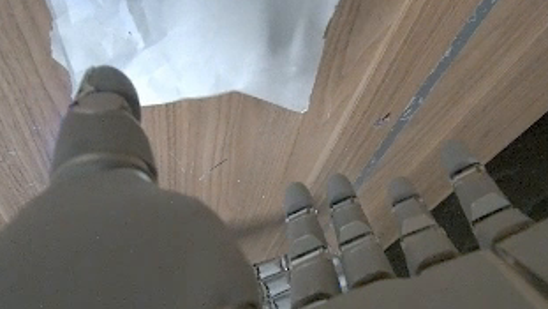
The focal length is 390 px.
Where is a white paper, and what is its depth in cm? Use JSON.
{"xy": [205, 16], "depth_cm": 22.3}
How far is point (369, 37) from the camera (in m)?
0.290
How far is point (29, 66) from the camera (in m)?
0.213
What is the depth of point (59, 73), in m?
0.223
